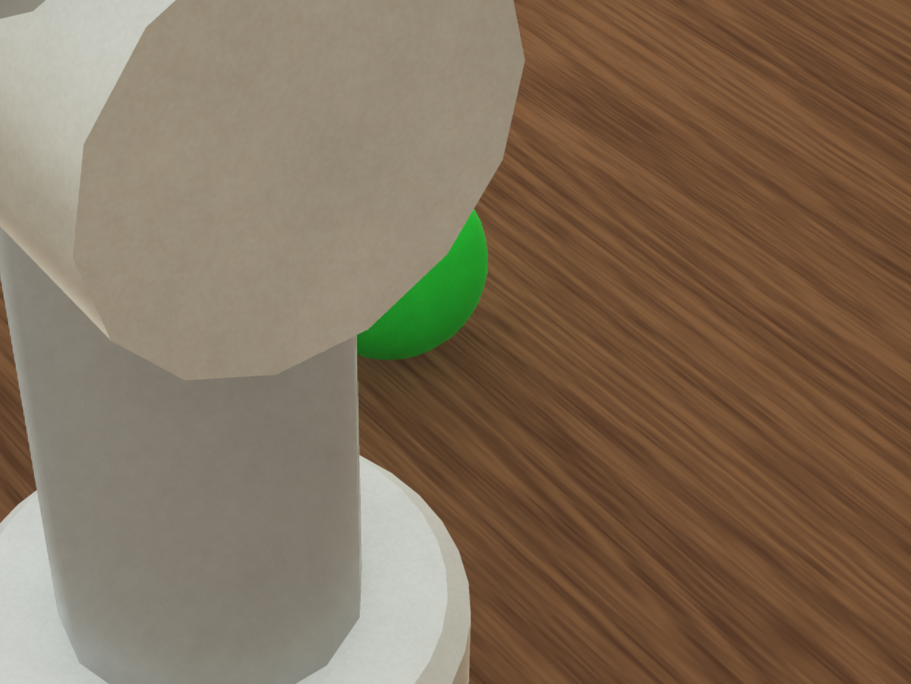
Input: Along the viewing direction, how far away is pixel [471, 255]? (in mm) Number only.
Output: 426
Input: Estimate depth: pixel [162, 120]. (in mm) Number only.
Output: 234
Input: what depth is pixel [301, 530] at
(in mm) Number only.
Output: 312
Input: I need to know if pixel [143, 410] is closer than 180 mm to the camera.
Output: No
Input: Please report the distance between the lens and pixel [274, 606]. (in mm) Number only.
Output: 318
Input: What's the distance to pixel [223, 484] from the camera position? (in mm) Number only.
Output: 297
